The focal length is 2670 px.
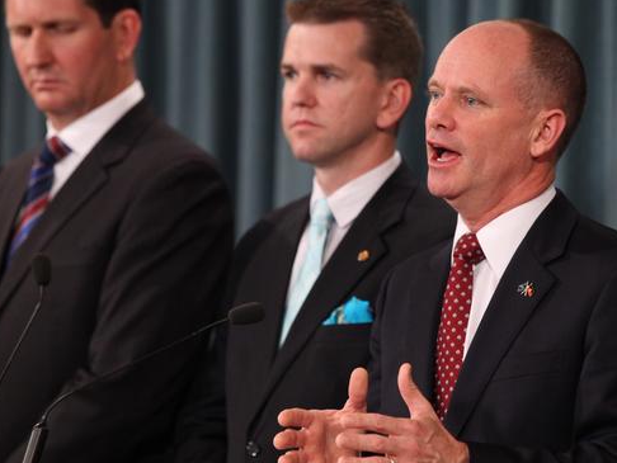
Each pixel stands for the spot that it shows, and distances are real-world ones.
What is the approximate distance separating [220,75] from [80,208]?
7.62 ft

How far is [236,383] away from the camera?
250 inches

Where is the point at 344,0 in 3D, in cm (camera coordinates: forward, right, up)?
(695, 9, 60)

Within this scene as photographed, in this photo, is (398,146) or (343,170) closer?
(343,170)

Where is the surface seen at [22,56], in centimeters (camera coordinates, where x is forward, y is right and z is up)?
(731, -78, 48)

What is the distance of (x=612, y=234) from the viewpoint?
5.09 metres

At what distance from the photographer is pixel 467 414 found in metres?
4.89

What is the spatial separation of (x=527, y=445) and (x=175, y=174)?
2.17 meters

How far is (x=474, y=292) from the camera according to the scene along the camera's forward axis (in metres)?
5.24

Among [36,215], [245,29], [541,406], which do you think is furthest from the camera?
[245,29]

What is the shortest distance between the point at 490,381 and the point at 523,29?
0.84 m

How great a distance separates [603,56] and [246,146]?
1.91 m

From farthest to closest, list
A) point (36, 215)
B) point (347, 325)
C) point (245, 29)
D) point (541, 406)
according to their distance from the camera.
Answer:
1. point (245, 29)
2. point (36, 215)
3. point (347, 325)
4. point (541, 406)

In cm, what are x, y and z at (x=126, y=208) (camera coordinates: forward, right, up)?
(682, -47, 6)

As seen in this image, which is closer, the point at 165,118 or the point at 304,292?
the point at 304,292

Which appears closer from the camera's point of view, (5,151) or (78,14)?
(78,14)

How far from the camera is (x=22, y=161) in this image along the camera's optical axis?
7806mm

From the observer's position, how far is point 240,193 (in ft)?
29.6

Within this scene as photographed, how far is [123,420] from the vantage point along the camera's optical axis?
20.9 ft

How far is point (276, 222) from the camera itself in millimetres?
6875

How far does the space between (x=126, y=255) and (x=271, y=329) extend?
481 millimetres

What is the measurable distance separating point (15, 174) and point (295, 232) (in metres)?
1.32

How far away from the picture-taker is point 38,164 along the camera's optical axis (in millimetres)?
7408
